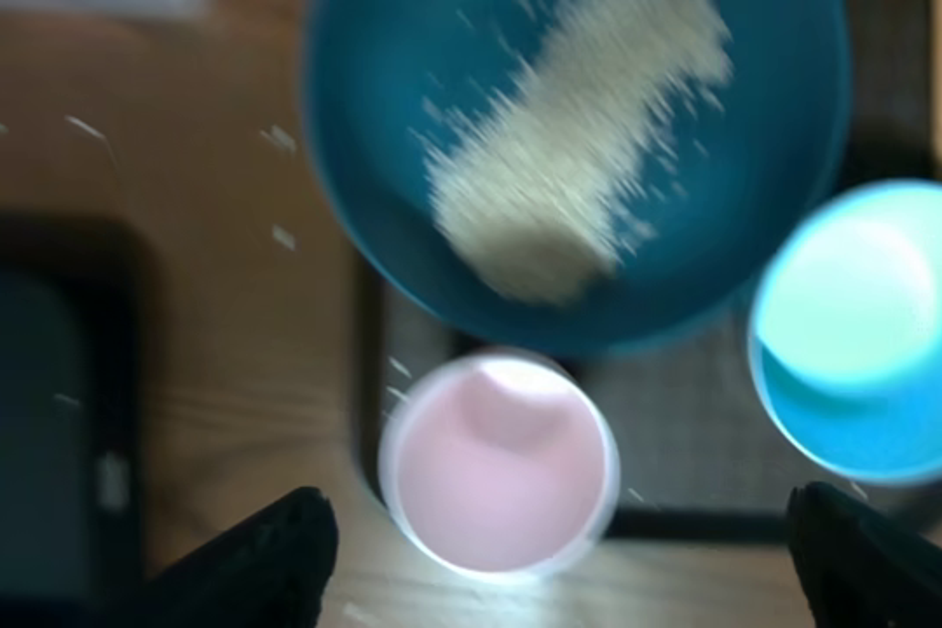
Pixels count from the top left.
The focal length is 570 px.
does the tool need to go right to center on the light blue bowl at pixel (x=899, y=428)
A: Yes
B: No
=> A
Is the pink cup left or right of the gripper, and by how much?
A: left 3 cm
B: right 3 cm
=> A
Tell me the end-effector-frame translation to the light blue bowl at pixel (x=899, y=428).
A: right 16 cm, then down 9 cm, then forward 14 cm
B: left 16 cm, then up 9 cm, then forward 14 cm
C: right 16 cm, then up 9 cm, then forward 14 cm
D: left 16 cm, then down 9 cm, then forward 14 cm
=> A
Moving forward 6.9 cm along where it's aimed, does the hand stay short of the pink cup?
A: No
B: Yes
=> B
